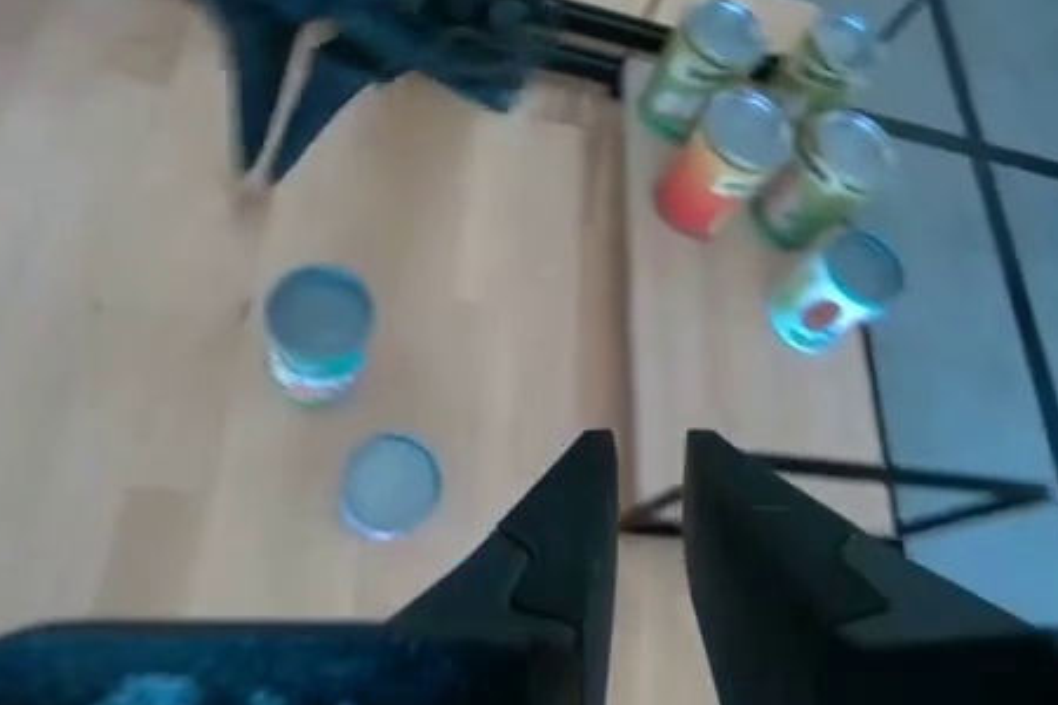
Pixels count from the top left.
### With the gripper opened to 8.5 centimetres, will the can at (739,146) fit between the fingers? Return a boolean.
true

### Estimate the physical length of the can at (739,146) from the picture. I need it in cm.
11.7 centimetres

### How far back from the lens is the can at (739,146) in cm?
53.2 centimetres

